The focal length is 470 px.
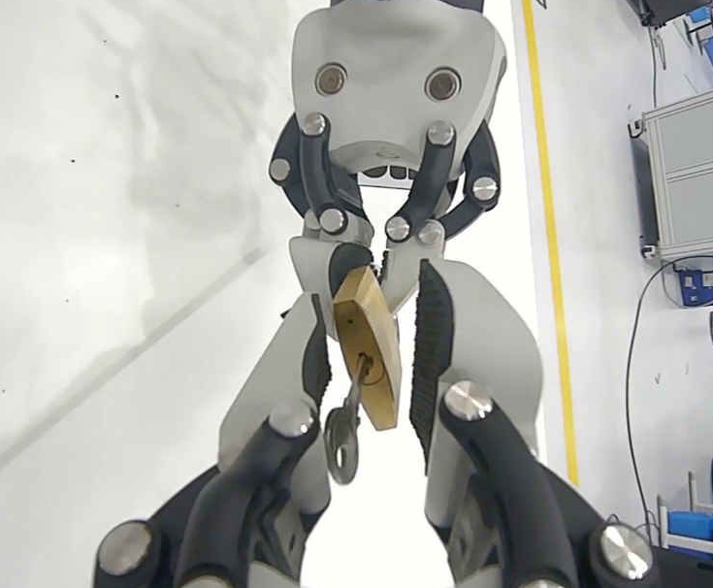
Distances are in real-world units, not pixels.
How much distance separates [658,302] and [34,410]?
3.377m

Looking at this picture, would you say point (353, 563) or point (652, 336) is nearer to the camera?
point (353, 563)

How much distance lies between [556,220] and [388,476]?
1983 mm

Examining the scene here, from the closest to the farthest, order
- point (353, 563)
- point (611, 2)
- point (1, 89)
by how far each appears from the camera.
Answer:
point (1, 89)
point (353, 563)
point (611, 2)

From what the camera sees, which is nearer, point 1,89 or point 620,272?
point 1,89

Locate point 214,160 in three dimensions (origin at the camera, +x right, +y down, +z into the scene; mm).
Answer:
(-85, -82, 282)

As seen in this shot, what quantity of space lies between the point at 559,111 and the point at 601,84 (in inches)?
27.84

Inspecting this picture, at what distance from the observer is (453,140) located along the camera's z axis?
15.4 centimetres

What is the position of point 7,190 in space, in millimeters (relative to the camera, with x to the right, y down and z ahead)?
(-164, -49, 210)

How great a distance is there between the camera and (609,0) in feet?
9.790

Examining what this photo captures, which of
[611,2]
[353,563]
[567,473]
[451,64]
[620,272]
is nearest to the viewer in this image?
[451,64]

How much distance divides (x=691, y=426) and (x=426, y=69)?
3858mm

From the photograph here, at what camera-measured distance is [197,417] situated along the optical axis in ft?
0.819

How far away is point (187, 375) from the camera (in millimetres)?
250

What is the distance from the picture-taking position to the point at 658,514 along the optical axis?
2476 millimetres

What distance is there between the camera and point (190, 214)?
0.268 meters

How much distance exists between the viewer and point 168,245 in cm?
25.7

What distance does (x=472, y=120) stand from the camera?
0.506 feet

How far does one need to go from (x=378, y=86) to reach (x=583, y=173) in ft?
8.234

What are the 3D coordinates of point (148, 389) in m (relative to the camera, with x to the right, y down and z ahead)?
(-0.107, 0.050, 0.237)

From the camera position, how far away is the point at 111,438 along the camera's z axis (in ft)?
0.726

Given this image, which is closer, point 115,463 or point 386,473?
point 115,463

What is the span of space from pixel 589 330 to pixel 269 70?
219.2cm
